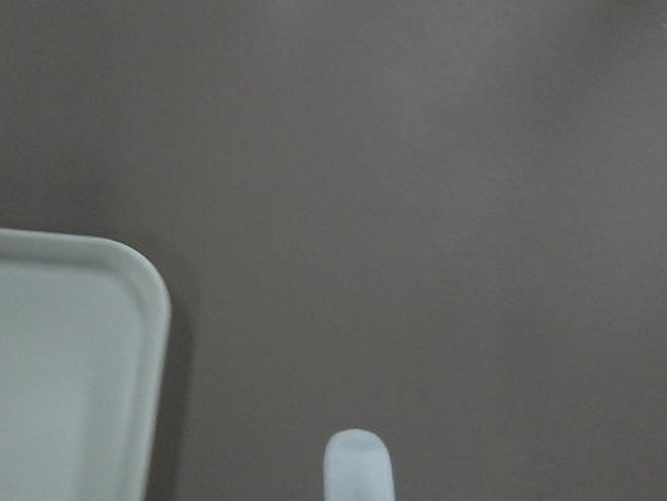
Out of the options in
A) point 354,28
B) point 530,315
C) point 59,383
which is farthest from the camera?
point 354,28

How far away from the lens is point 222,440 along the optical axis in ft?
0.90

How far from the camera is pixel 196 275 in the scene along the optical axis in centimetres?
29.2

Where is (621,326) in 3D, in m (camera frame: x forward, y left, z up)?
(0.342, -0.152, -0.040)

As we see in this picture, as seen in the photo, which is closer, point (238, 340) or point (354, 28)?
point (238, 340)

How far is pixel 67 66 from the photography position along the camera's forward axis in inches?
12.01

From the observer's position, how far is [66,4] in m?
0.31

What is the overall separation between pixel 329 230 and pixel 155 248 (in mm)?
84

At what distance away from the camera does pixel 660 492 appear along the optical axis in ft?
1.05

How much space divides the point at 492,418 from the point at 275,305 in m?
0.12

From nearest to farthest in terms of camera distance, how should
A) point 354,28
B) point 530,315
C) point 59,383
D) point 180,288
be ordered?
point 59,383
point 180,288
point 530,315
point 354,28

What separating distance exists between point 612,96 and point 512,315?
160mm

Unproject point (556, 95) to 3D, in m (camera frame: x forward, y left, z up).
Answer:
(0.378, -0.131, 0.092)

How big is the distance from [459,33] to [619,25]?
116mm

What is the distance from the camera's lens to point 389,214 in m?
0.33

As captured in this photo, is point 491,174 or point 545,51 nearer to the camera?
point 491,174

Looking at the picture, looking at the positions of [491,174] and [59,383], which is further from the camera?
[491,174]

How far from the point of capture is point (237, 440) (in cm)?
27.6

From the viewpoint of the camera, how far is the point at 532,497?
30.3 cm

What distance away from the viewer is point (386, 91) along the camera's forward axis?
13.71 inches

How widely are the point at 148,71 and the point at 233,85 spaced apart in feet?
0.14

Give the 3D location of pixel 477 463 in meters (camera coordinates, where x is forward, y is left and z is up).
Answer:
(0.301, -0.067, -0.099)

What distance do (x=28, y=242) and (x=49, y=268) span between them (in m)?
0.01
